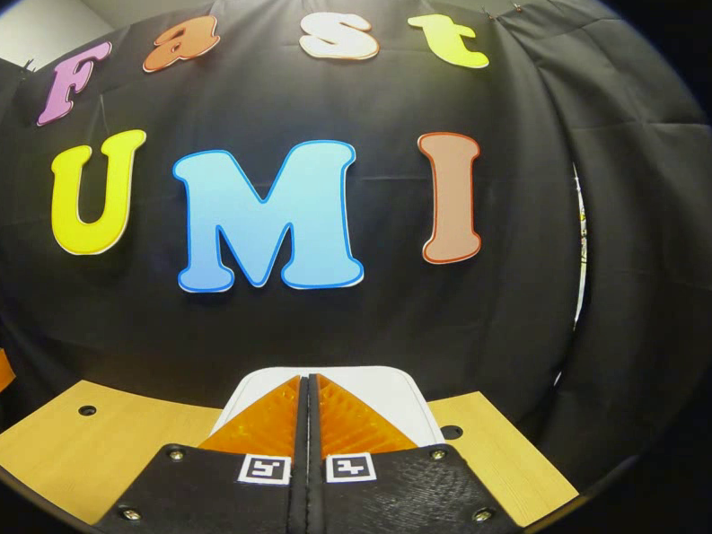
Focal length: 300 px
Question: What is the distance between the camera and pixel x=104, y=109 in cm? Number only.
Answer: 37.2

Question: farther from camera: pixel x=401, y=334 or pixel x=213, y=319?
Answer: pixel x=401, y=334

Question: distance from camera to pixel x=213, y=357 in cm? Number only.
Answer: 50.5

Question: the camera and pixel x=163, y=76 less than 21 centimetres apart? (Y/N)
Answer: N

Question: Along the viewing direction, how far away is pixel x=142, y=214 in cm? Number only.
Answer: 43.5

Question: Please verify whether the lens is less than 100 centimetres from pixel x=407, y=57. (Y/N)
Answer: Y

